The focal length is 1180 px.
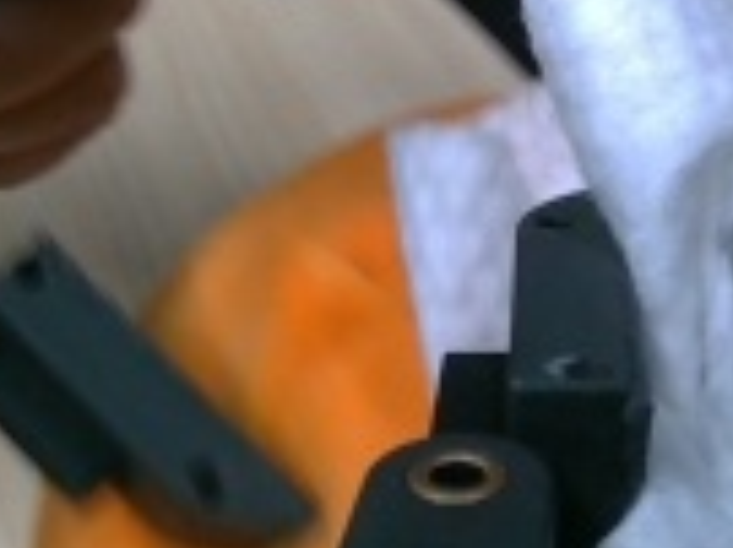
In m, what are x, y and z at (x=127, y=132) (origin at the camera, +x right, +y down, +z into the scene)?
(-0.059, -0.036, 0.310)

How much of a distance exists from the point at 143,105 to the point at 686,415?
0.252 metres

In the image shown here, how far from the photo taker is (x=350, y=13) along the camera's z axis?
32.1 cm

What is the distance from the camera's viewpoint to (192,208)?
284mm

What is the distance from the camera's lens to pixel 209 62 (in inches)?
12.63

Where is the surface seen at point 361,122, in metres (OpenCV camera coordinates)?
(0.000, -0.037, 0.291)

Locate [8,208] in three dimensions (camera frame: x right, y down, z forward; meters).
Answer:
(-0.085, -0.016, 0.301)

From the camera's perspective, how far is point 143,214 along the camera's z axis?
28.8 cm

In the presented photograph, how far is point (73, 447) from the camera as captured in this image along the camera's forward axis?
13.0 centimetres

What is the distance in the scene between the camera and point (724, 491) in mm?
77

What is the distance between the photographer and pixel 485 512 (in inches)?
2.62

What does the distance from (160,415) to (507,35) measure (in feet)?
0.267

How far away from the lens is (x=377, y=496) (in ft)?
0.227

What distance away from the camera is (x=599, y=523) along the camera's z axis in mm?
76
